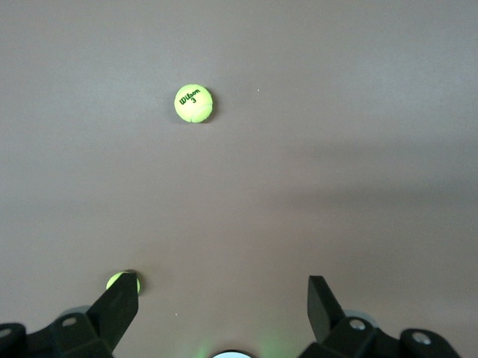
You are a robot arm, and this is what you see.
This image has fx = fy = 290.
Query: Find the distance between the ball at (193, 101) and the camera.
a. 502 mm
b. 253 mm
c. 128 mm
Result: a. 502 mm
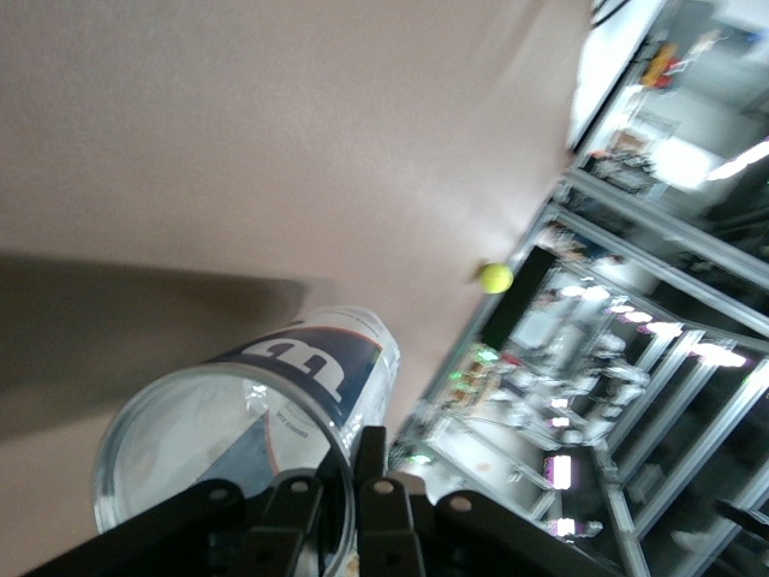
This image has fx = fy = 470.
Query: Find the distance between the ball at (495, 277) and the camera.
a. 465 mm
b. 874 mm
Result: b. 874 mm
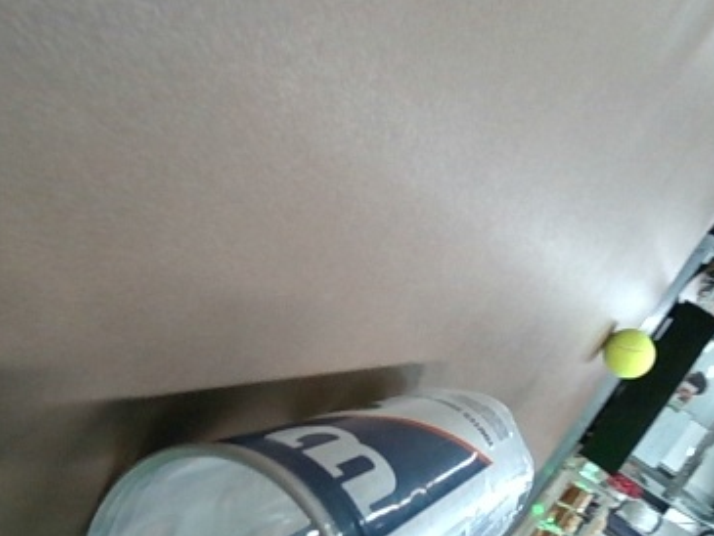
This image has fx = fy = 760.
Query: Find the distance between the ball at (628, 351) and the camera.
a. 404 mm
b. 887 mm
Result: b. 887 mm
